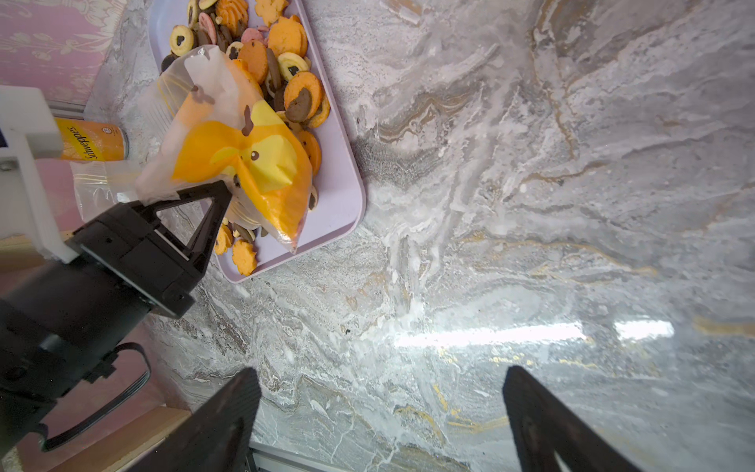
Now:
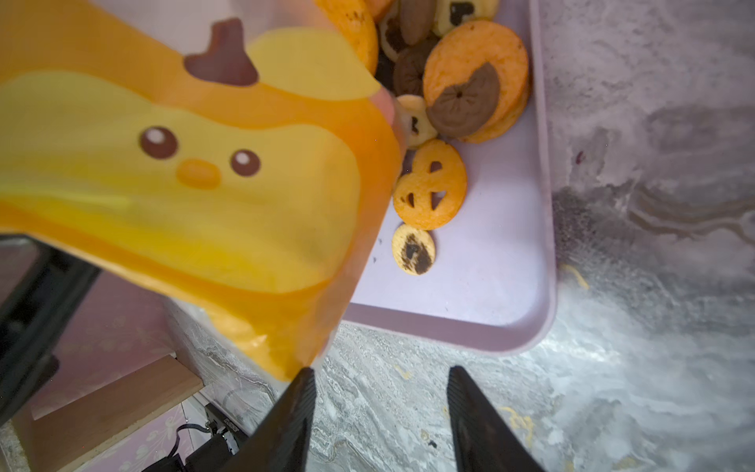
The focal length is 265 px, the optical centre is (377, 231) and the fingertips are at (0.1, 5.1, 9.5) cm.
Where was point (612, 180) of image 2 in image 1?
[370, 126]
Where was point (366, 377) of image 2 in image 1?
[304, 308]
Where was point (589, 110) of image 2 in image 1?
[355, 99]
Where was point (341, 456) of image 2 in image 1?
[303, 394]
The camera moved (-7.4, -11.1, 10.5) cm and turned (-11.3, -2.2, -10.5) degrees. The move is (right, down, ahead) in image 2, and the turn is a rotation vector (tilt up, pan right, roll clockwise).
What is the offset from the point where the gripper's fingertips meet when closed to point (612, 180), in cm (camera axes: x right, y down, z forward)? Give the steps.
In image 1: (370, 126)
Lens distortion: small
Without the rotation = (370, 126) rotated by (11.3, 2.2, 10.5) degrees = (406, 61)
Disparity in x = 406 - 612 = -206 px
Pixels from centre = 406 - 377 = 29 px
Depth = (focal length * move right - pixels from centre * move ahead) / disparity = (265 * (-7.4) - 29 * 10.5) / (-206) = (-1961 - 304.5) / (-206) = -2265.5 / (-206) = 11.0 cm
Right of the camera = (x - centre x) * depth / focal length = (612 - 377) * 11.0 / 265 = 9.8 cm
Down from the camera = (y - centre y) * depth / focal length = (180 - 231) * 11.0 / 265 = -2.1 cm
Offset = (right, down, depth) - fingertips = (9.8, -2.1, 11.0) - (0.1, 5.1, 9.5) = (9.7, -7.2, 1.5) cm
Is that point where the fingertips would close? no
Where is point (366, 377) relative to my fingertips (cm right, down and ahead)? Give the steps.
In image 1: (304, 308)
Lens distortion: small
Without the rotation = (304, 308) rotated by (11.3, 2.2, 10.5) degrees = (309, 241)
Disparity in y = 241 - 377 = -136 px
Pixels from centre = 241 - 231 = 10 px
Depth = (focal length * move down - pixels from centre * move ahead) / disparity = (265 * (-11.1) - 10 * 10.5) / (-136) = (-2941.5 - 105) / (-136) = -3046.5 / (-136) = 22.4 cm
Right of the camera ~ -0.9 cm
Down from the camera ~ 11.5 cm
Offset = (right, down, depth) - fingertips = (-0.9, 11.5, 22.4) - (0.1, 5.1, 9.5) = (-1.0, 6.4, 12.9) cm
Is that point where the fingertips would close? no
